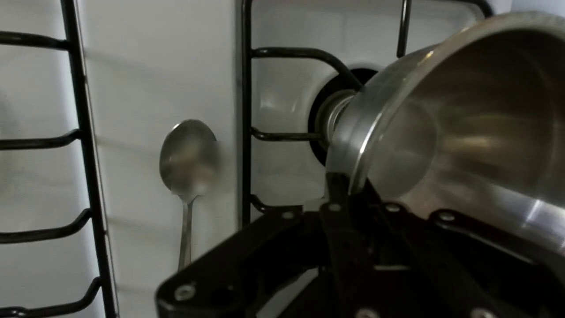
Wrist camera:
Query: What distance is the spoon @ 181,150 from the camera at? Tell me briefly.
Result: From the lens, the spoon @ 181,150 is about 220 mm away.
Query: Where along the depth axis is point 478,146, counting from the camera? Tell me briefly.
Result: Measured from the camera, point 478,146 is 226 mm away.
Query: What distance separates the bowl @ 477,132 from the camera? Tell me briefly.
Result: Measured from the camera, the bowl @ 477,132 is 224 mm away.
